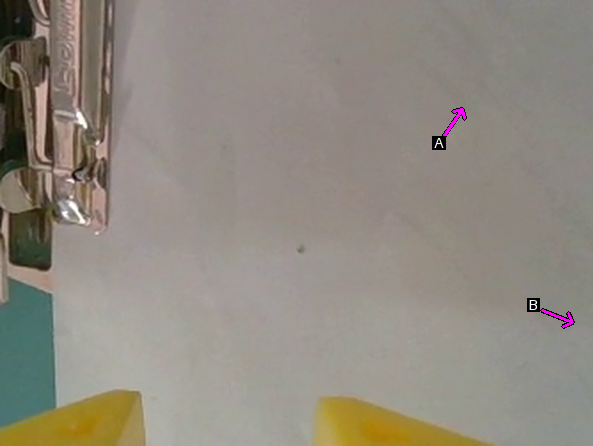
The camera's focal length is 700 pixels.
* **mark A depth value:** 0.11 m
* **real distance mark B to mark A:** 0.04 m
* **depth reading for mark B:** 0.12 m
